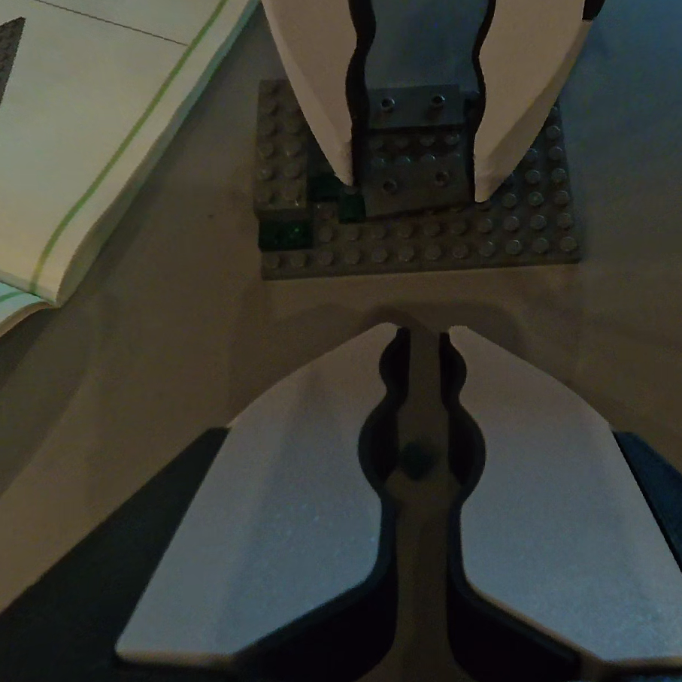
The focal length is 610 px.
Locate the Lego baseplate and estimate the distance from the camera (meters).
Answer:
(458,247), 0.181 meters

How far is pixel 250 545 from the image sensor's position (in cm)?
7.6

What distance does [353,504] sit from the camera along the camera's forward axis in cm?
8.0

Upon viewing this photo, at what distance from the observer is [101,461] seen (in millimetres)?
180

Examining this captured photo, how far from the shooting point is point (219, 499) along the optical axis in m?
0.084

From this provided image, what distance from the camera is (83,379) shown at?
190mm

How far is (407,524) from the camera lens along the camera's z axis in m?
0.159

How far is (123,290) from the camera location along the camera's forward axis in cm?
19.9
